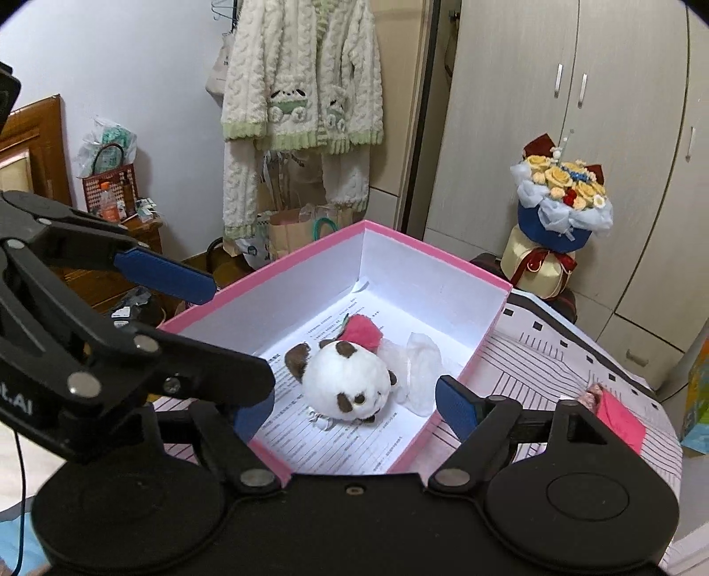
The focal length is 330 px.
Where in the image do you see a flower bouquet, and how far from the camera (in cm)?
(561,204), 57.8 cm

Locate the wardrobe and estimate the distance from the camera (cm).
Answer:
[576, 111], 62.9 cm

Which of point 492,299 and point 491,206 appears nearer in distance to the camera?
point 492,299

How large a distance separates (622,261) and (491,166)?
19.79 inches

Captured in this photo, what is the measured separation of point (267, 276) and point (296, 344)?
0.101 m

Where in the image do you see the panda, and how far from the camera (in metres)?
(348, 381), 0.263 metres

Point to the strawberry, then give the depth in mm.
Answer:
[361, 332], 355 mm

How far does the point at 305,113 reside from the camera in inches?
34.02

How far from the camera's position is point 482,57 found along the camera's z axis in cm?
69.9

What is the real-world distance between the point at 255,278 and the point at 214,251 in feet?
4.828

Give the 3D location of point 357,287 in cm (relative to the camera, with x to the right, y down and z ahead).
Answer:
(0.5, -3.0, 47.1)

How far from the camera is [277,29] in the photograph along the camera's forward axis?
25.89 inches

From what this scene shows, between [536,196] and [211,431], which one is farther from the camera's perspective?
[536,196]

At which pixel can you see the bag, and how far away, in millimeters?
(419,363), 320 millimeters

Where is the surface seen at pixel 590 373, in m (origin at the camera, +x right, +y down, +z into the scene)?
(0.357, 0.097, 0.398)

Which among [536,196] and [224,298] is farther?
[536,196]

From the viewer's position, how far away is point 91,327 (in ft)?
0.206

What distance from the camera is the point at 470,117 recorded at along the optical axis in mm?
824

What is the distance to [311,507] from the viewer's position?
50mm

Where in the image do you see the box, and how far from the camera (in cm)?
(428, 295), 41.0 cm

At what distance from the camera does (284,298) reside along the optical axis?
0.358 meters

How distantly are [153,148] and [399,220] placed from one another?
3.651 feet

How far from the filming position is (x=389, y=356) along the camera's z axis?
13.19 inches
